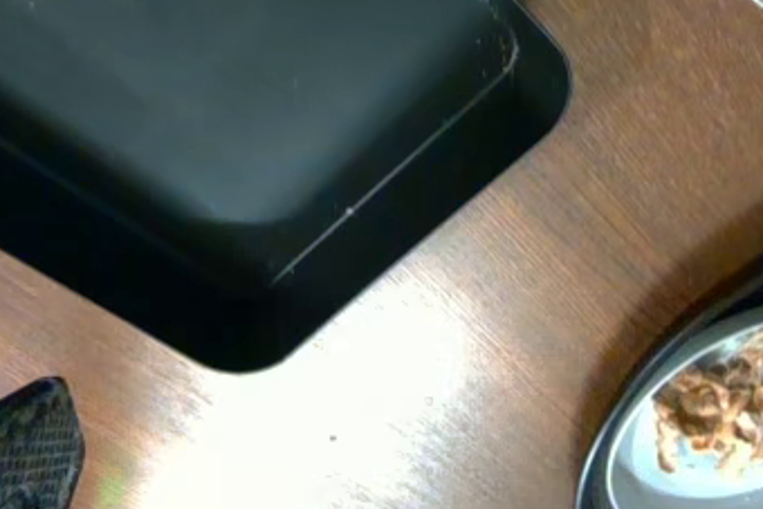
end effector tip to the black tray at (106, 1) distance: 22.4cm
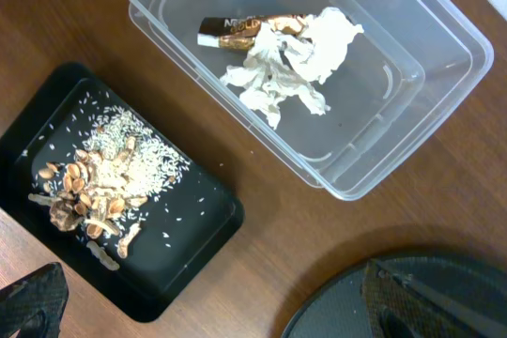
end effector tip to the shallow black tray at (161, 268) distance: 30.8cm
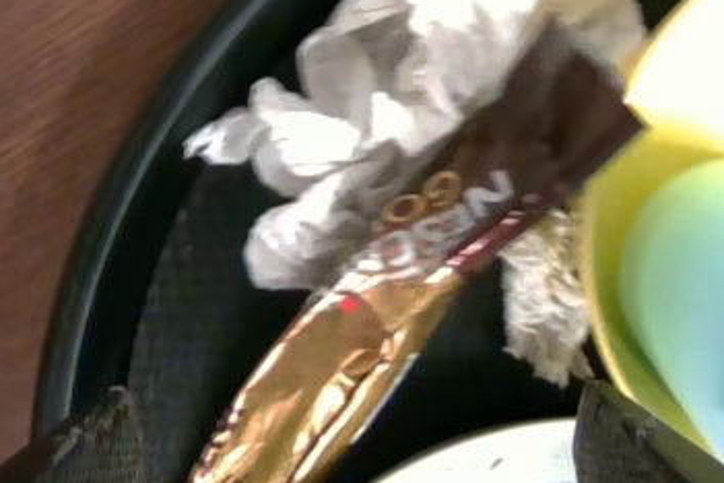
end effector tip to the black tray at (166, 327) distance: 9.7cm
